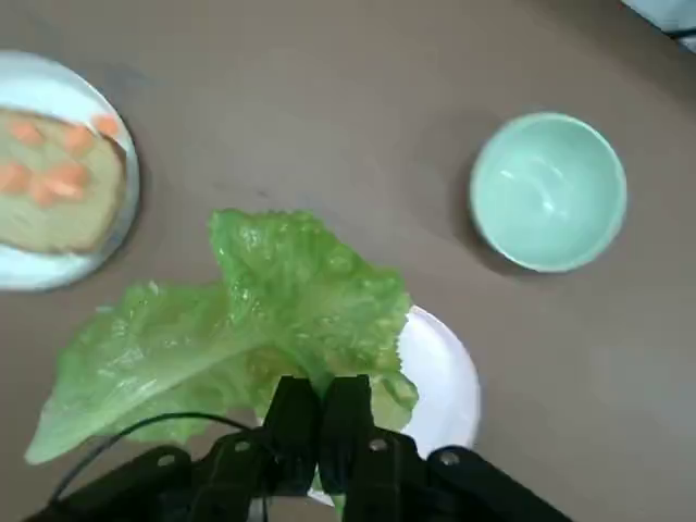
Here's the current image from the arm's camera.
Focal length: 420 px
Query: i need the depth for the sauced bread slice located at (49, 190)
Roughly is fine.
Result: Depth: 33 cm.
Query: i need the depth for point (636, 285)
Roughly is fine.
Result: Depth: 38 cm.
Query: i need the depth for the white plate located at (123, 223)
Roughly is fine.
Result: Depth: 34 cm.
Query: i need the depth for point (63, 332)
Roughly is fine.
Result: Depth: 36 cm.
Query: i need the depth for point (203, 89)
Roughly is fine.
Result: Depth: 36 cm.
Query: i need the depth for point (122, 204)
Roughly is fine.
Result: Depth: 34 cm.
